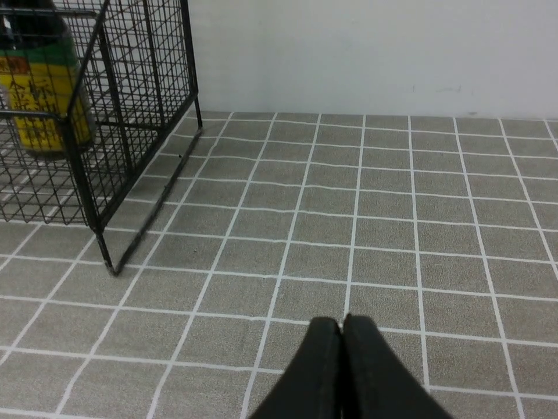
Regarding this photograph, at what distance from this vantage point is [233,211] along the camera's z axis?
451 mm

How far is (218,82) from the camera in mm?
588

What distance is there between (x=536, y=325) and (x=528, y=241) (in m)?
0.090

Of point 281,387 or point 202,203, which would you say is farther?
point 202,203

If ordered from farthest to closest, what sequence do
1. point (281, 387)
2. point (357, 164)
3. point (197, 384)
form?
1. point (357, 164)
2. point (197, 384)
3. point (281, 387)

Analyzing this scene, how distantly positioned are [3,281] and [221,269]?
0.153 metres

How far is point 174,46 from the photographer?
1.725 feet

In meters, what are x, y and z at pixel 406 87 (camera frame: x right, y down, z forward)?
(0.138, -0.133, 0.566)

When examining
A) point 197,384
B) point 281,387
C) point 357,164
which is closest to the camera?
point 281,387

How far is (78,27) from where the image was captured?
535 mm

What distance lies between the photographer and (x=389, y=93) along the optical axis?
0.573m

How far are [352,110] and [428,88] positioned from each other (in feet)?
0.283

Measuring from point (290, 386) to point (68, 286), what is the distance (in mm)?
336

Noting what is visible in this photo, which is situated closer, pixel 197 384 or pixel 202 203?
pixel 197 384

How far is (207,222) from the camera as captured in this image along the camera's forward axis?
17.33 inches

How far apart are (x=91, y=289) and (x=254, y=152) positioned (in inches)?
8.52

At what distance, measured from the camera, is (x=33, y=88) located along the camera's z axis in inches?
16.83

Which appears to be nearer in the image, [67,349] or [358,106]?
[67,349]

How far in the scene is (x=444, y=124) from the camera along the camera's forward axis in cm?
56.3

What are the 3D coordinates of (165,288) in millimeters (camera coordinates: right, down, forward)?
(-79, 55, 378)

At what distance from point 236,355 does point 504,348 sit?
0.545ft

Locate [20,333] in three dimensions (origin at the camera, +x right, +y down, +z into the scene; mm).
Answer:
(-164, 79, 352)

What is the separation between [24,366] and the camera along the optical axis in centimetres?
33.0
